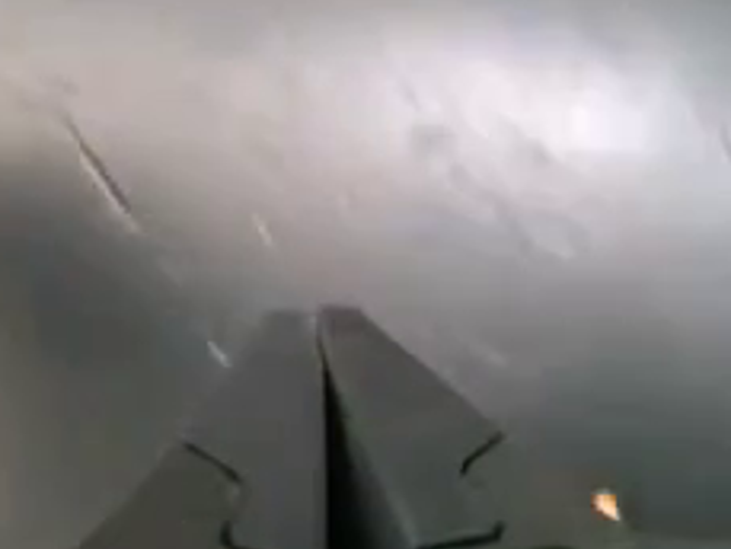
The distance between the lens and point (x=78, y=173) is 24 centimeters.
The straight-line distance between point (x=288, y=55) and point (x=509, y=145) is 5 centimeters.
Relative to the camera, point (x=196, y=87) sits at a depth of 23 centimeters.
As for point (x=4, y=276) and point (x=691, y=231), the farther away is point (x=4, y=276).
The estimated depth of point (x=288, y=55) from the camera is 23 centimeters.
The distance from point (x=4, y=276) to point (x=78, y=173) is 3 centimeters.
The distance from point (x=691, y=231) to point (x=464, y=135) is 5 centimeters.
